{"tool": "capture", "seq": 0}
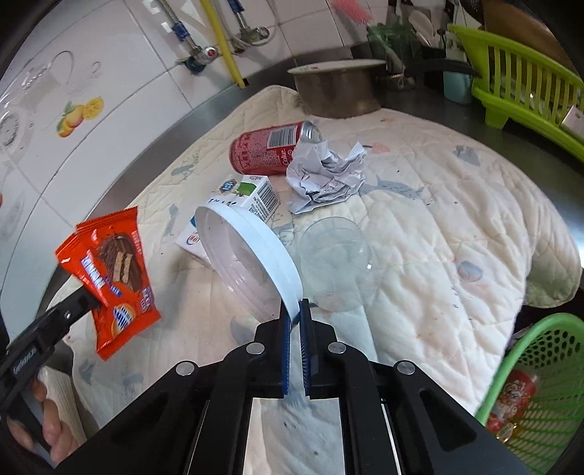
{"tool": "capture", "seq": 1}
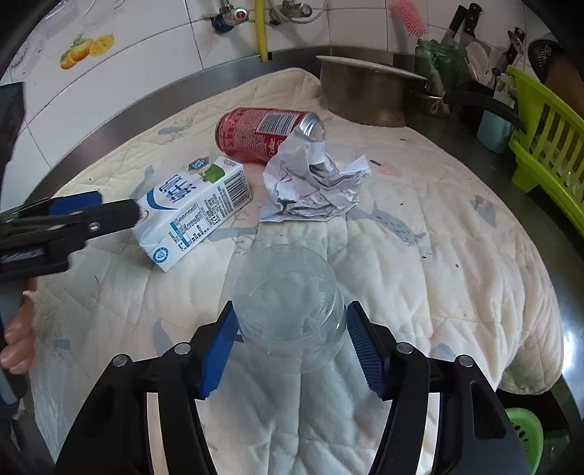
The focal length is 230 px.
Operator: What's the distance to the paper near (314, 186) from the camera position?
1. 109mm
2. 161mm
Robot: 2.
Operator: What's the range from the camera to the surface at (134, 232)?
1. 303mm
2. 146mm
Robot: 2.
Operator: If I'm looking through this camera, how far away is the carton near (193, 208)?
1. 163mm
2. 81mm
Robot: 1.
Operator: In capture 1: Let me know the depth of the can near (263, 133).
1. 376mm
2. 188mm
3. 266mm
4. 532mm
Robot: 2.
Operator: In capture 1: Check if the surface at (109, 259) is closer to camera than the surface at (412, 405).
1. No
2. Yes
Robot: 1.
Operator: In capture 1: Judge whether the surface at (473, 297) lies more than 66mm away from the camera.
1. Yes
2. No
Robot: 1.
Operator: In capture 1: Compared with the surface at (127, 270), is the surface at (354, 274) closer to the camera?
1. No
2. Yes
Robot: 2.
